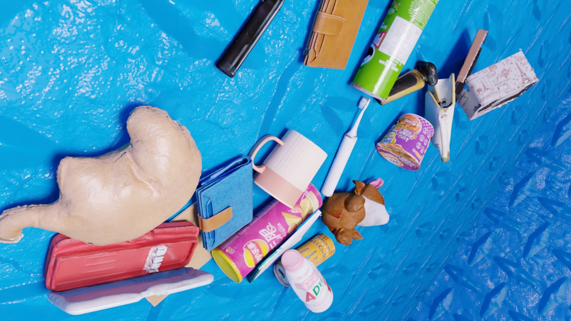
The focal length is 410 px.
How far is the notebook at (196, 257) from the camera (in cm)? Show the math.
Edge pixels: (192, 203), (159, 303)
True size across the view ~ 16.9 cm
Size in the image = sqrt((192 - 159)**2 + (303 - 203)**2) = 105 px
Depth = focal length * true size / size in the image = 410 * 16.9 / 105 = 66.0 cm
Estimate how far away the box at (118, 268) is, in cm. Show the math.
Edge pixels: (47, 295), (213, 278)
True size across the view ~ 21.5 cm
Size in the image = sqrt((213 - 47)**2 + (295 - 278)**2) = 167 px
Depth = focal length * true size / size in the image = 410 * 21.5 / 167 = 52.8 cm
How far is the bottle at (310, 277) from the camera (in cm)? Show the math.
Edge pixels: (286, 251), (326, 309)
True size across the view ~ 14.6 cm
Size in the image = sqrt((326 - 286)**2 + (309 - 251)**2) = 70 px
Depth = focal length * true size / size in the image = 410 * 14.6 / 70 = 85.5 cm
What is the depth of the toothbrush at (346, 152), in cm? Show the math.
Edge pixels: (367, 97), (325, 196)
True size across the view ~ 21.8 cm
Size in the image = sqrt((367 - 325)**2 + (196 - 97)**2) = 108 px
Depth = focal length * true size / size in the image = 410 * 21.8 / 108 = 82.8 cm
